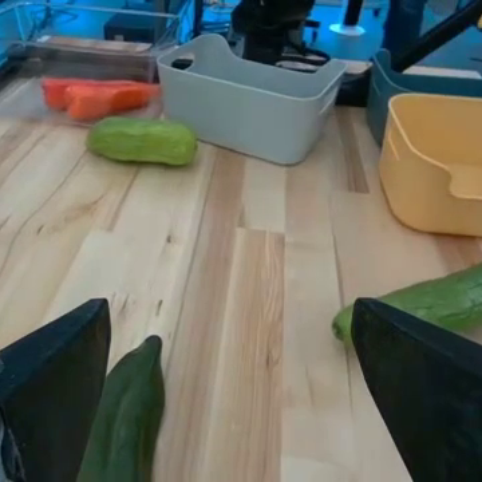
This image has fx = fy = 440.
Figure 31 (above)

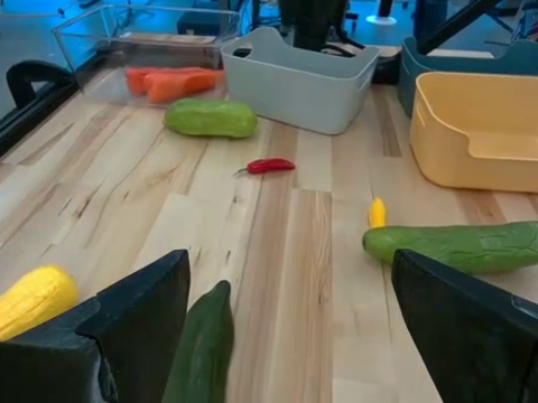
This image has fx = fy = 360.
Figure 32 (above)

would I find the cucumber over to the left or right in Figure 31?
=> right
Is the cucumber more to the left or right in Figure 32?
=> right
